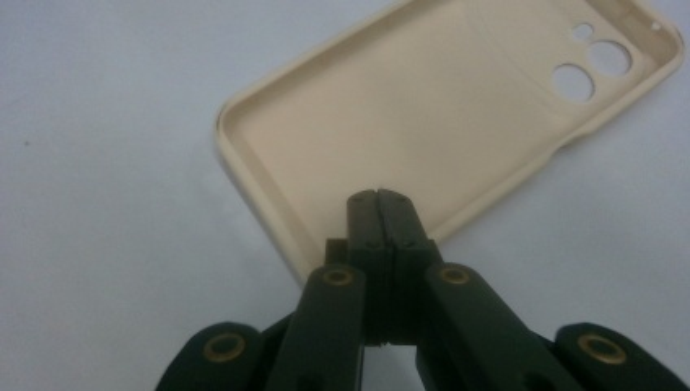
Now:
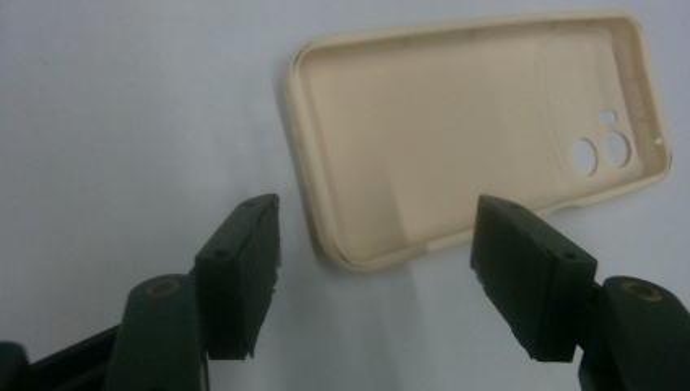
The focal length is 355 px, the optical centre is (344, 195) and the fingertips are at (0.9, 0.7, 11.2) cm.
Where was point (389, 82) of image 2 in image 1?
[321, 103]
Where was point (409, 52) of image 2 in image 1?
[330, 68]
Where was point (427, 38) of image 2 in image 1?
[343, 48]
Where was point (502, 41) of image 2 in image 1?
[422, 16]
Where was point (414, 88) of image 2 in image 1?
[349, 98]
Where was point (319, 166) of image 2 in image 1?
[271, 211]
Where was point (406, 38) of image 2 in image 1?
[319, 57]
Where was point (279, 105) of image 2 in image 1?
[225, 170]
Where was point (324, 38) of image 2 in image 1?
[239, 93]
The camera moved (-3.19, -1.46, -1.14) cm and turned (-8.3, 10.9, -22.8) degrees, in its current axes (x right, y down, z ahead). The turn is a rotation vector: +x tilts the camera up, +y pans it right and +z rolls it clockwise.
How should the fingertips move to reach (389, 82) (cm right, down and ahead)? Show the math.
Match in image 1: (321, 103)
Lens distortion: small
With the camera's turn undone = (321, 103) rotated by (8.3, -10.9, 22.8) degrees = (302, 28)
Parallax in x = 302 - 389 = -87 px
Pixels from centre = 302 - 344 = -42 px
Depth = (focal length × move right - pixels from centre × move ahead) / parallax = (355 × (-3.19) - (-42) × (-1.14)) / (-87) = (-1132.45 - 47.88) / (-87) = -1180.33 / (-87) = 13.6 cm
Right of the camera = (x - centre x) × depth / focal length = (389 - 344) × 13.6 / 355 = 1.7 cm
Down from the camera = (y - centre y) × depth / focal length = (82 - 195) × 13.6 / 355 = -4.3 cm
From the fingertips = (right, down, depth) - fingertips = (1.7, -4.3, 13.6) - (0.9, 0.7, 11.2) = (0.8, -5.0, 2.4) cm
Between the fingers? no
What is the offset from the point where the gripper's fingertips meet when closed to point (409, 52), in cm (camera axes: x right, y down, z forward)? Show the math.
Match in image 1: (330, 68)
Lens distortion: small
With the camera's turn undone = (330, 68) rotated by (8.3, -10.9, 22.8) degrees = (325, -3)
Parallax in x = 325 - 409 = -84 px
Pixels from centre = 325 - 344 = -19 px
Depth = (focal length × move right - pixels from centre × move ahead) / parallax = (355 × (-3.19) - (-19) × (-1.14)) / (-84) = (-1132.45 - 21.66) / (-84) = -1154.11 / (-84) = 13.7 cm
Right of the camera = (x - centre x) × depth / focal length = (409 - 344) × 13.7 / 355 = 2.5 cm
Down from the camera = (y - centre y) × depth / focal length = (52 - 195) × 13.7 / 355 = -5.5 cm
From the fingertips = (right, down, depth) - fingertips = (2.5, -5.5, 13.7) - (0.9, 0.7, 11.2) = (1.6, -6.2, 2.5) cm
Between the fingers? no
